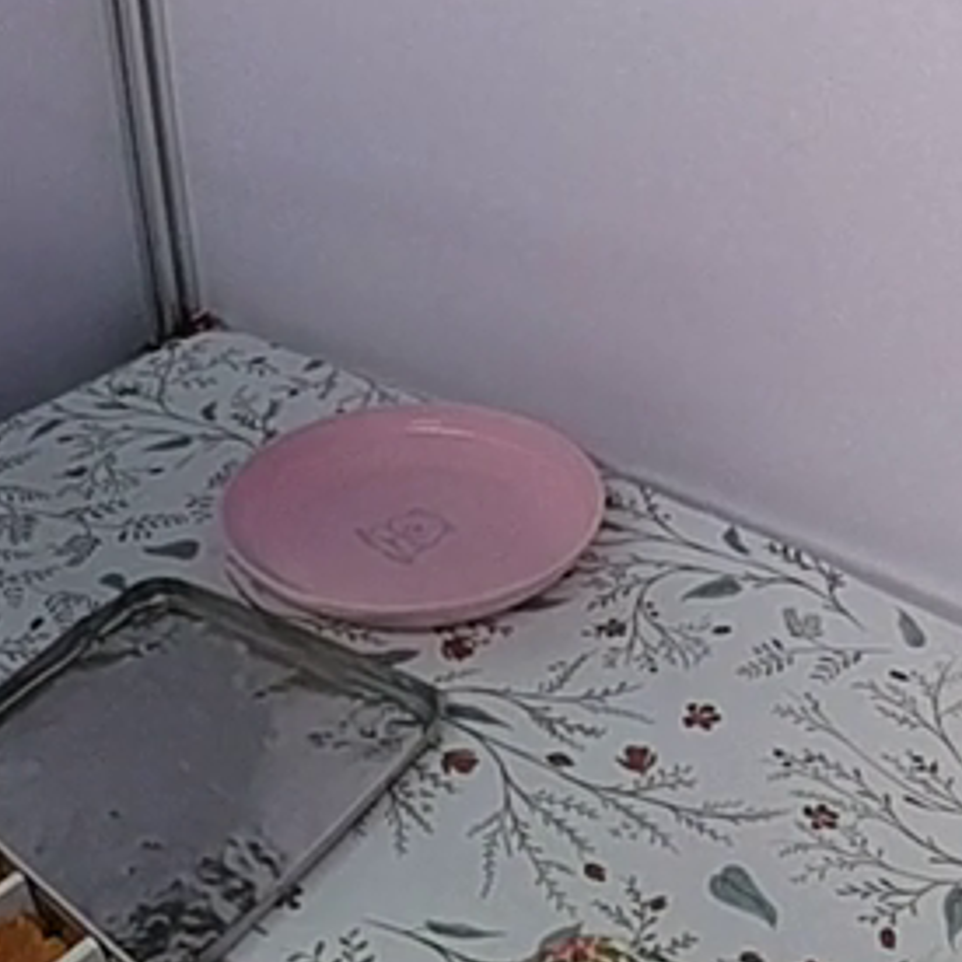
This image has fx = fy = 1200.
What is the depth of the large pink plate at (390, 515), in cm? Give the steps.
Physical size ≈ 19.6 cm
Edge pixels: (222, 517), (599, 517)
Size in pixels = 599 - 222 = 377 px
Depth = focal length · physical size / size in pixels = 1200 · 19.6 / 377 = 62.4 cm
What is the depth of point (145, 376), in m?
0.812
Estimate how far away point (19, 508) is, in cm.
68.0
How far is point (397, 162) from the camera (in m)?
0.694
